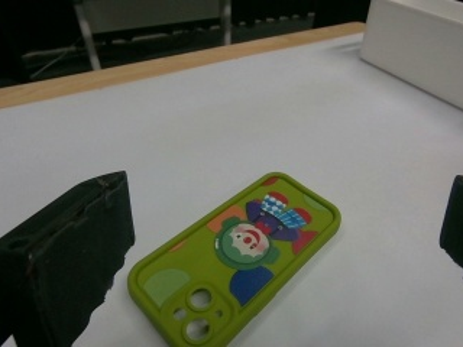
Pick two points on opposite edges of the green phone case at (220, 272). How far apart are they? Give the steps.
True span: about 14.8 cm
Opposite edges: (155, 324), (317, 196)
Span in the image = sqrt((317 - 155)^2 + (324 - 196)^2) = 206 px
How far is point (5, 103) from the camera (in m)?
0.38
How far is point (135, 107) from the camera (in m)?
0.36
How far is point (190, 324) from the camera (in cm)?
17.9
